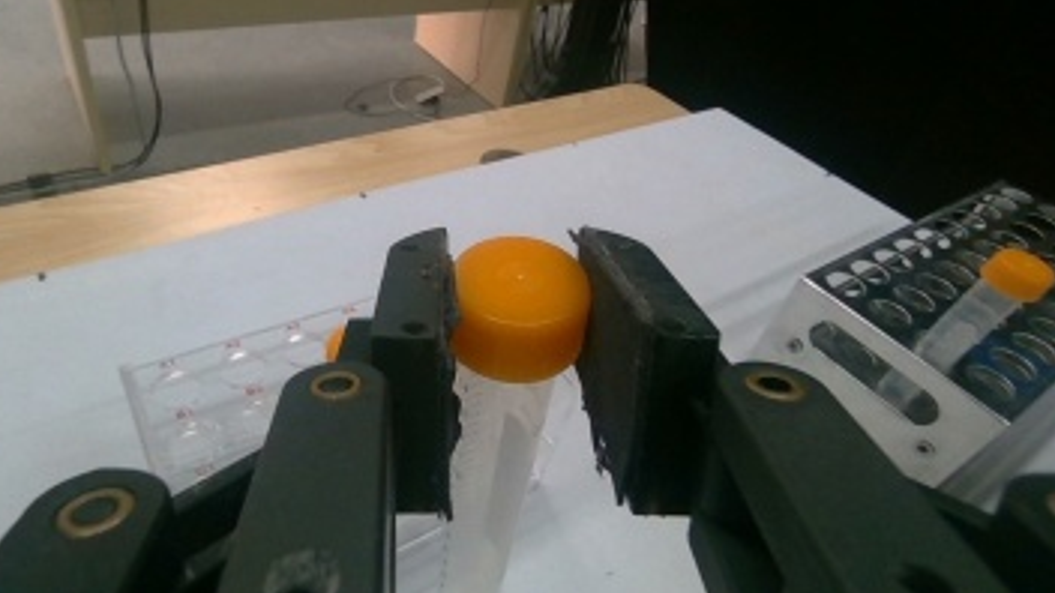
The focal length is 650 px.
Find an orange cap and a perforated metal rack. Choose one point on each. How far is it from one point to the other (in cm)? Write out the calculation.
Orange cap: pixel (1017, 271), depth ≈ 25.7 cm
Perforated metal rack: pixel (867, 300), depth ≈ 31.6 cm
Gap in the image plane ≈ 2.6 cm
Depth gap = 31.6 − 25.7 = 5.9 cm
Straight-line distance = √(gap in the image plane² + depth gap²) = √(2.6² + 5.9²) = 6.4 cm
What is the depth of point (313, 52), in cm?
223.2
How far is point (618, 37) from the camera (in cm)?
157.2
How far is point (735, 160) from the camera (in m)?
0.56
